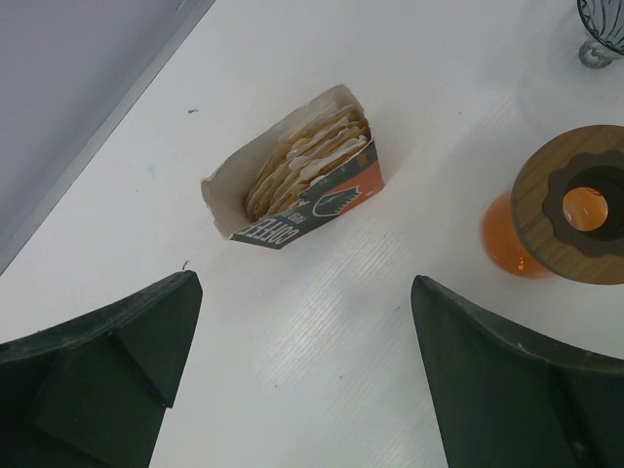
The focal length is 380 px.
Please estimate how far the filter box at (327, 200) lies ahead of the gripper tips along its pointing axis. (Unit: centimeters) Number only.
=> 15.7
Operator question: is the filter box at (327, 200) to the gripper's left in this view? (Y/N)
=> N
